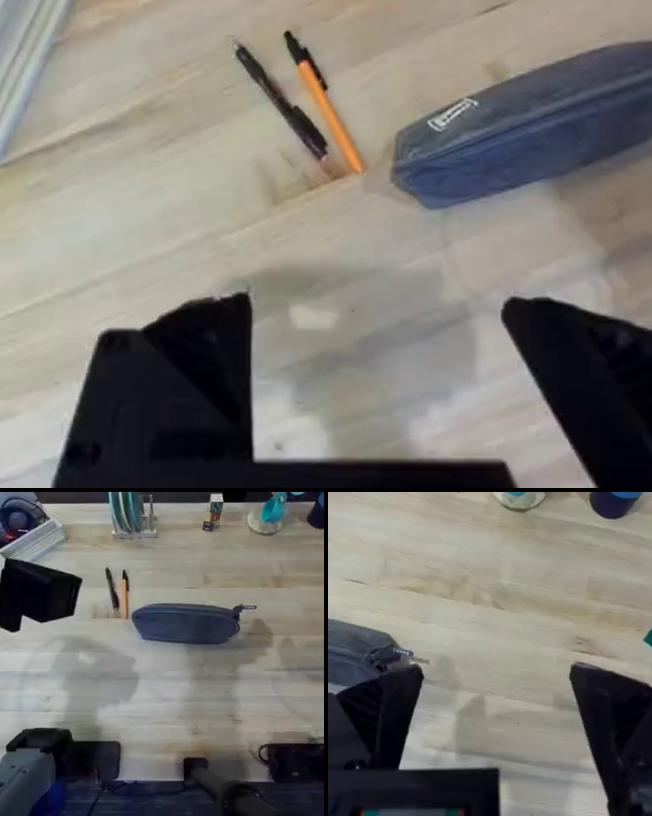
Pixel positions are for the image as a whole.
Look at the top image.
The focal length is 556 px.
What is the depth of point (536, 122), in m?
0.392
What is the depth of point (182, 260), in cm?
50.5
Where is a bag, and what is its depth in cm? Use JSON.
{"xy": [555, 116], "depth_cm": 39.1}
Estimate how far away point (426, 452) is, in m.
0.471
